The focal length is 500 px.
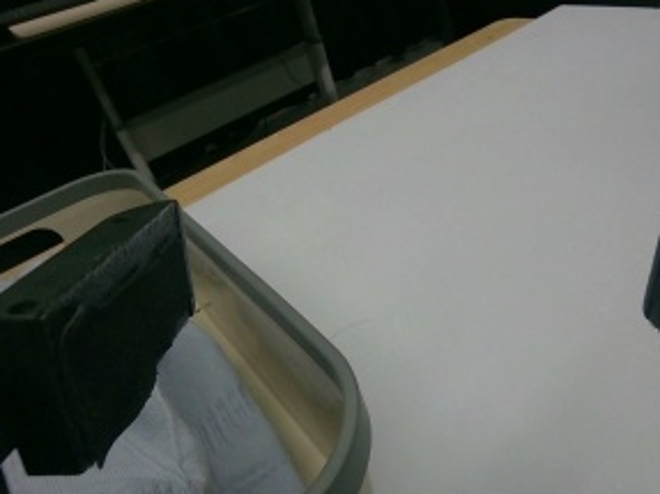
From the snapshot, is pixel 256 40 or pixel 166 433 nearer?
pixel 166 433

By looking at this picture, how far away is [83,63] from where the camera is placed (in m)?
1.50

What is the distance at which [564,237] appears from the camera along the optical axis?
11.38 inches

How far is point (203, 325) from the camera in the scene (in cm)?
31.1

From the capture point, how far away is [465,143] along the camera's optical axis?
0.41m

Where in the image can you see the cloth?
[196, 437]

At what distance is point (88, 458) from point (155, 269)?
0.03m

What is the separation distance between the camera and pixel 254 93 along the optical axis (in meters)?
1.89

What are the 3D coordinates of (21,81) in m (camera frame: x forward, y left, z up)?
(1.487, 0.858, 0.466)

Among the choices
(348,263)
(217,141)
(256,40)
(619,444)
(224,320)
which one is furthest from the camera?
(217,141)

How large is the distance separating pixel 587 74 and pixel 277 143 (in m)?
0.33

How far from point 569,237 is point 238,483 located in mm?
223

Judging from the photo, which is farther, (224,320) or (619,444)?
(224,320)

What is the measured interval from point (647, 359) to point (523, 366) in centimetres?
5.5

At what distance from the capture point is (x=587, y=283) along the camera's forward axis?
0.26m

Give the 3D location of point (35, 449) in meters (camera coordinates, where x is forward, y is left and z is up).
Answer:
(0.067, 0.036, -0.025)

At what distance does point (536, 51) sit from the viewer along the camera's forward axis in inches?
21.35

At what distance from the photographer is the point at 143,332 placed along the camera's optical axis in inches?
3.15
